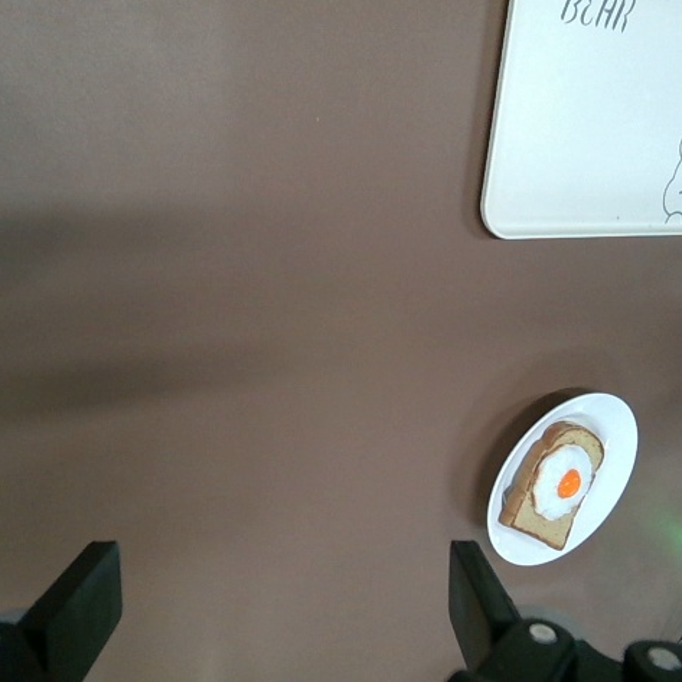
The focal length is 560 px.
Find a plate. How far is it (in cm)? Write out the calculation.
Pixel: (603, 414)
Opposite edges: (504, 557), (622, 400)
Size in the image = √((622 - 504)² + (557 - 400)²) = 196 px
Real size ≈ 22.1 cm
Distance = focal length · real size / size in the image = 560 · 22.1 / 196 = 63.1 cm
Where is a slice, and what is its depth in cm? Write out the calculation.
Pixel: (552, 480)
Opposite edges: (529, 534), (577, 426)
Size in the image = √((577 - 529)² + (534 - 426)²) = 118 px
Real size ≈ 13.2 cm
Distance = focal length · real size / size in the image = 560 · 13.2 / 118 = 62.6 cm
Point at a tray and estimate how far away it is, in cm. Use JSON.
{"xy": [639, 97], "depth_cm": 51.9}
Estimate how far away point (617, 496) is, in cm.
68.3
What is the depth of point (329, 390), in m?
0.487
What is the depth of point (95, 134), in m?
0.347
